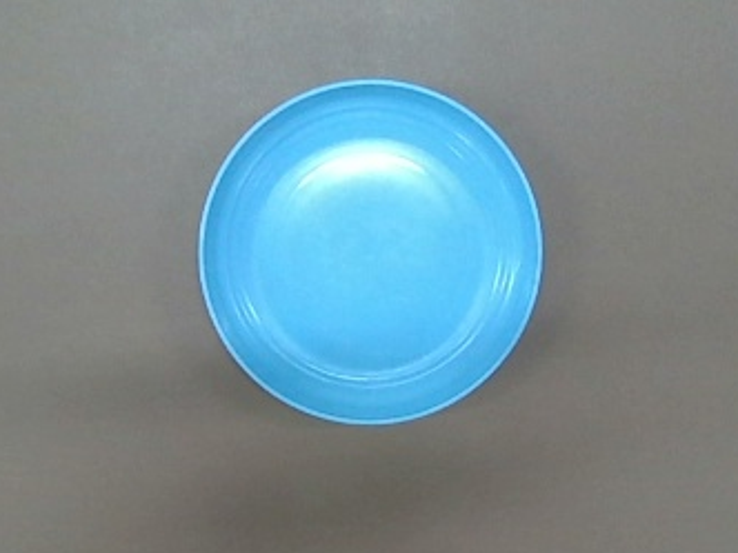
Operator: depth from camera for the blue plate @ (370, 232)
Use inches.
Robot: roughly 20.1 inches
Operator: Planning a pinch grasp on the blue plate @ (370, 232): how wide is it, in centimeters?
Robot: roughly 19.7 centimeters
